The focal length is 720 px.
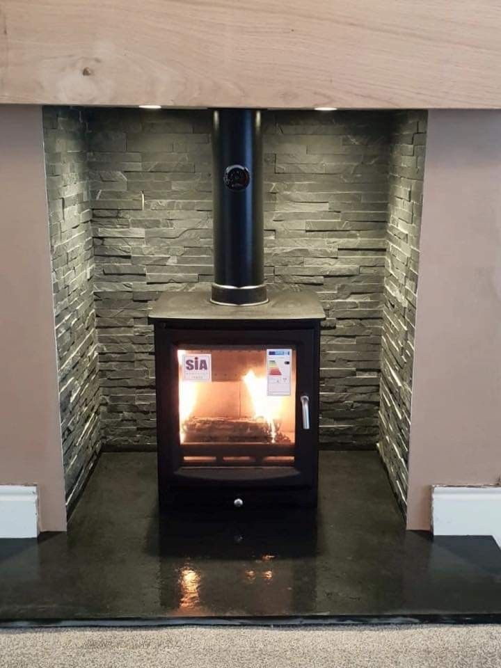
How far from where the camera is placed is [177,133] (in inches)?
111

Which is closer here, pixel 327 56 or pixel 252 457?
pixel 327 56

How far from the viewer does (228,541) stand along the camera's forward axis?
2.41 m

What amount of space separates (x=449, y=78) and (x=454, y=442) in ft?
3.83

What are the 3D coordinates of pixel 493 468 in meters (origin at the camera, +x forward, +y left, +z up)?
(2.44, -0.82, -0.46)

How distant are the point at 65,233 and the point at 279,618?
1.44 meters

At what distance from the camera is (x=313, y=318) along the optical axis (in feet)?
7.86

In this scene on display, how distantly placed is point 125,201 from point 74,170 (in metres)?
0.29

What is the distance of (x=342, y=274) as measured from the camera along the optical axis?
9.70 ft

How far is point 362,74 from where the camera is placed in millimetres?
2088

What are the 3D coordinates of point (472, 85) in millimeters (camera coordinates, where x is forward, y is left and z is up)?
(2096, -646, 723)

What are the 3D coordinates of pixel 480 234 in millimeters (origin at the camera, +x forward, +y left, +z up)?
(2293, -734, 319)

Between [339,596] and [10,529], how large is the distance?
3.68ft

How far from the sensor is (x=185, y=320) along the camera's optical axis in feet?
7.83

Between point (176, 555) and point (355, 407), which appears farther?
point (355, 407)

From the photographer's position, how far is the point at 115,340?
3020 millimetres

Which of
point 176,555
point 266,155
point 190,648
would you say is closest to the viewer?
point 190,648

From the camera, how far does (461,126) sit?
87.0 inches

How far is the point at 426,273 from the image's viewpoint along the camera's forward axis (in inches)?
91.6

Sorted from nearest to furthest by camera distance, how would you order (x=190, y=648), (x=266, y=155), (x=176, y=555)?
(x=190, y=648)
(x=176, y=555)
(x=266, y=155)

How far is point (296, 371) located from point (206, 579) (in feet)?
2.39

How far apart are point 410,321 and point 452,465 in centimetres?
51

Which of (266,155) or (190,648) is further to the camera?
(266,155)
